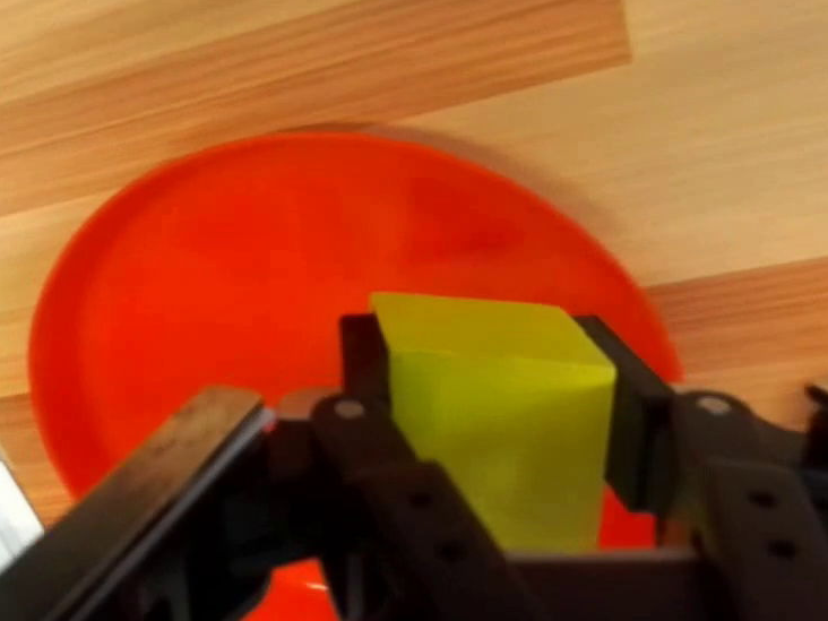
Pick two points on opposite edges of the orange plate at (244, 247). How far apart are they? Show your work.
Physical span ≈ 15.7 cm
Edge pixels: (31, 344), (587, 234)
Apparent span = √((587 − 31)² + (344 − 234)²) = 567 px
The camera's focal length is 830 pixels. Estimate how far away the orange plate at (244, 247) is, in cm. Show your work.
Depth = focal length × physical span / apparent span = 830 × 15.7 / 567 = 23.0 cm
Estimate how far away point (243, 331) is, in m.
0.245
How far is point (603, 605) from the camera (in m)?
0.088
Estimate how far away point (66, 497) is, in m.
0.292
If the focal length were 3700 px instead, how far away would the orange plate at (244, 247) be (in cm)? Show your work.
Depth = focal length × physical span / apparent span = 3700 × 15.7 / 567 = 102.5 cm
